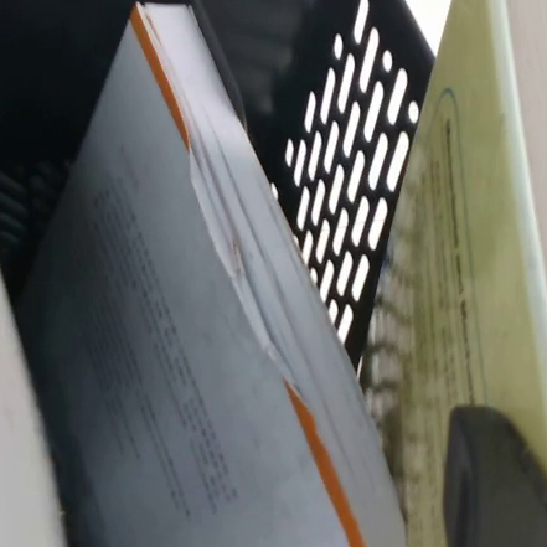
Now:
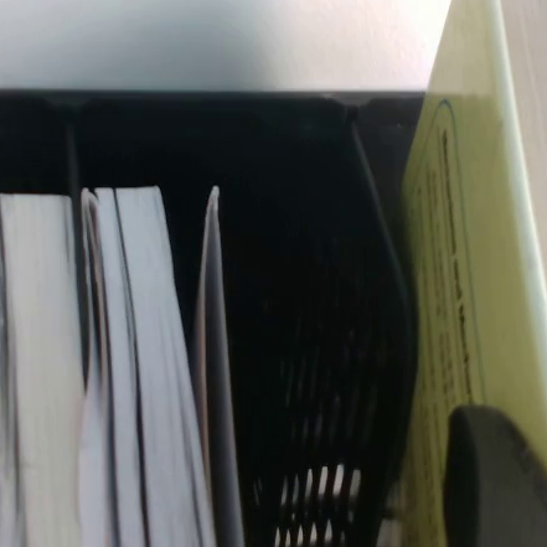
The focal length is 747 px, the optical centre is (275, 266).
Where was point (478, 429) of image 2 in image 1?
on the gripper
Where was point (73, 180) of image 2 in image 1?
out of view
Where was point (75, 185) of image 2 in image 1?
out of view
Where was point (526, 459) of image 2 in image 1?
on the gripper
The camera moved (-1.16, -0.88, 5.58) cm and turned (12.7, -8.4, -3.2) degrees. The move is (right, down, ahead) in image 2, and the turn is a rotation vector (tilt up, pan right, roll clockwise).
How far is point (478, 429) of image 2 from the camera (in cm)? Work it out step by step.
Match in image 1: it moves with the camera, so can't triangulate
Depth by eye ≈ 10.0 cm
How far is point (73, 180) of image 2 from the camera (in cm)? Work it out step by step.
Match in image 1: out of view, so can't triangulate
Depth by eye ≈ 16.4 cm
